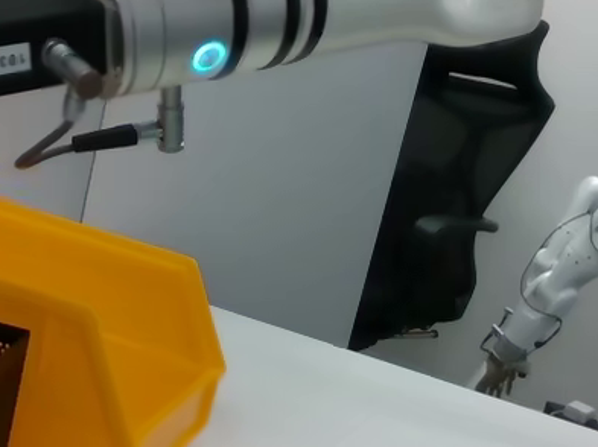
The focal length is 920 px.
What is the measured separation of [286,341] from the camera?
2.718ft

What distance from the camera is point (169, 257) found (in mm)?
548

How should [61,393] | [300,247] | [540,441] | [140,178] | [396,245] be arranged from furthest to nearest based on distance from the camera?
[396,245]
[300,247]
[140,178]
[540,441]
[61,393]

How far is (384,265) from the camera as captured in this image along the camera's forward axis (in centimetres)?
229.5

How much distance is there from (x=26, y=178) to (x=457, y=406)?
42.0 centimetres

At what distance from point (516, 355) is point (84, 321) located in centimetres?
171.9

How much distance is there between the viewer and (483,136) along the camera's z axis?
2470 mm

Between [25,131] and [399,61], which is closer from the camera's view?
[25,131]

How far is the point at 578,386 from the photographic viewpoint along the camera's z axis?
8.327 ft

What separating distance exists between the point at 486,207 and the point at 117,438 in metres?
2.152

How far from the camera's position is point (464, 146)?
8.144ft

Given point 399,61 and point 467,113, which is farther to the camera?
point 467,113

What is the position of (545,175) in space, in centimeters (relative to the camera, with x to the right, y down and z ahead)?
(64.8, -12.7, 252.5)

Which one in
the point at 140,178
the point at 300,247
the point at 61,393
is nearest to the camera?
the point at 61,393

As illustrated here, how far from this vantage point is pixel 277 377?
0.734 m

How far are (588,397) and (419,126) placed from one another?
0.846 meters

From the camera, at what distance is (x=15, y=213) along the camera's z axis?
0.565 meters

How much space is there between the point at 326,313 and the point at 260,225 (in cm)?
16.2

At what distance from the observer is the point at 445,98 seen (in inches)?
97.82

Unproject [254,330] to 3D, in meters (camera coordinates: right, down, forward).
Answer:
(-0.040, 0.097, 0.836)

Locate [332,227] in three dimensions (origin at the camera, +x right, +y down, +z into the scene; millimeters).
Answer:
(40, 5, 1117)

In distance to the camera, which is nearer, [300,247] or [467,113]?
[300,247]

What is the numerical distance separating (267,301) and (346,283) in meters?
0.111
